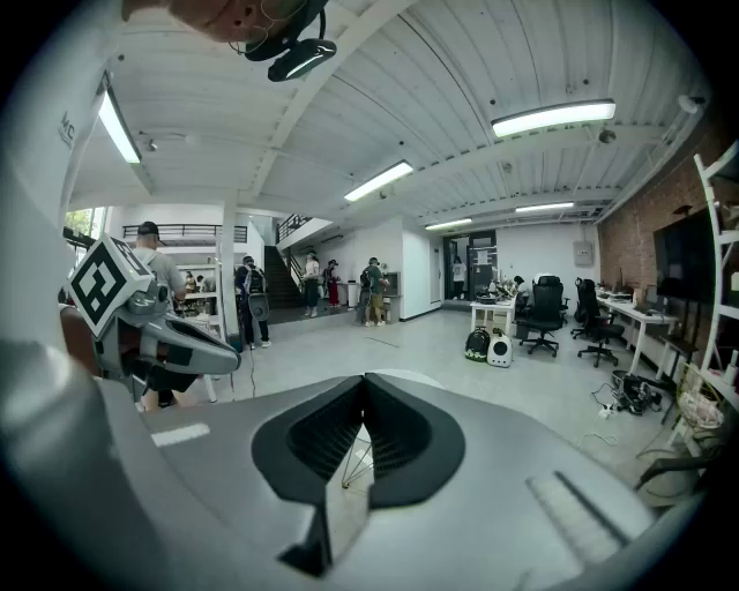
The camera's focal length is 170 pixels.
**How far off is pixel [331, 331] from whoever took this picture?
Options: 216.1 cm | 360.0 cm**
360.0 cm

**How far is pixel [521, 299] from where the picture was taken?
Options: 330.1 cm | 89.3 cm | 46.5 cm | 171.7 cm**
330.1 cm

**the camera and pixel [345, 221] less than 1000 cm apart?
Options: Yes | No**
Yes

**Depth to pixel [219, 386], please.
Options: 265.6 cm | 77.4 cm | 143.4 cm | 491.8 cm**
143.4 cm

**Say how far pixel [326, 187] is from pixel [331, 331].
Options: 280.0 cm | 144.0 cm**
280.0 cm

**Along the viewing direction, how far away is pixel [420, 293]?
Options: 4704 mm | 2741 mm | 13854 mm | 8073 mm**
4704 mm

